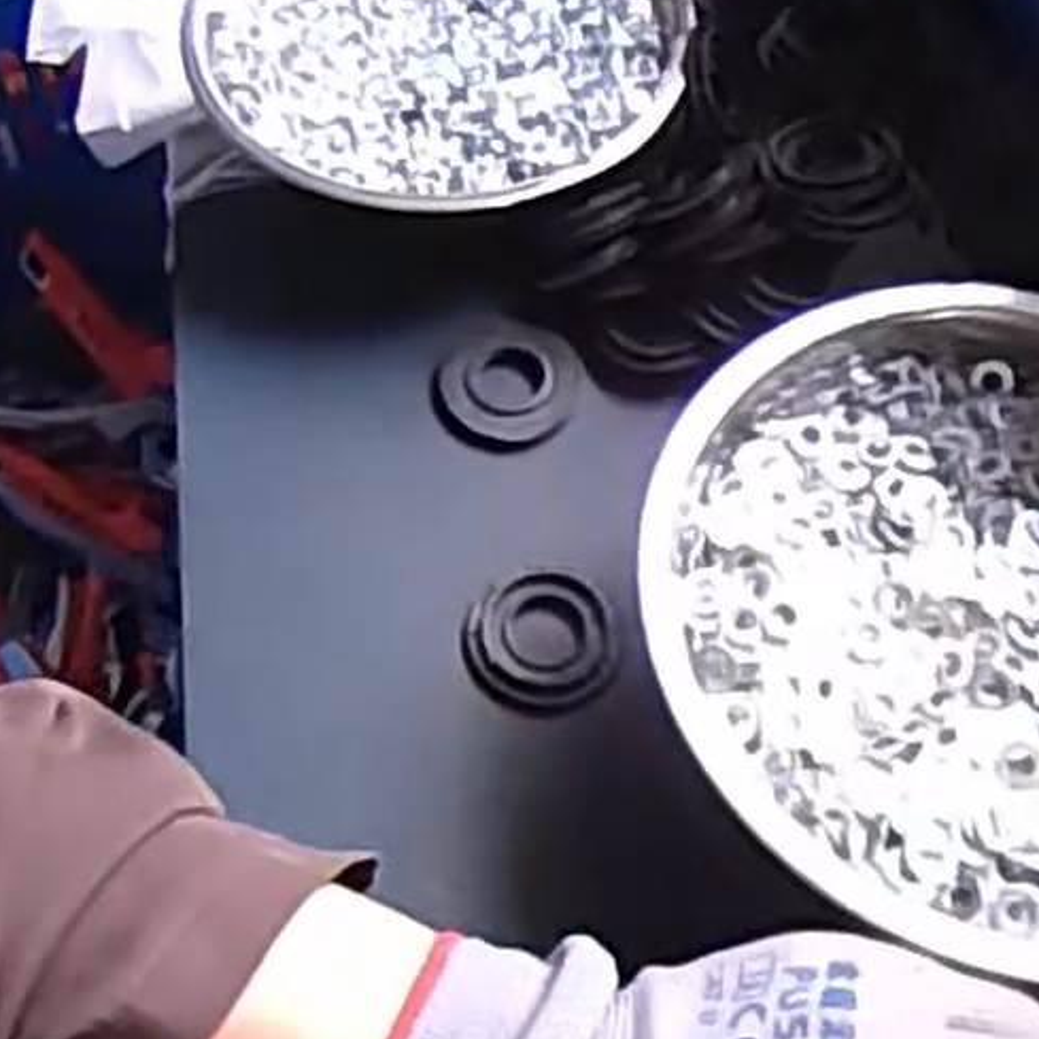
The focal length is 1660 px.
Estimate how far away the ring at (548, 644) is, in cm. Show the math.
Edges: (459, 644), (616, 644)
Real size: about 4.5 cm
Apparent size = 616 - 459 = 157 px
Depth = focal length * real size / apparent size = 1660 * 4.5 / 157 = 47.6 cm
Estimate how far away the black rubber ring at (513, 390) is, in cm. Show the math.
Edges: (431, 389), (579, 389)
Real size: about 4.8 cm
Apparent size = 579 - 431 = 148 px
Depth = focal length * real size / apparent size = 1660 * 4.8 / 148 = 53.8 cm
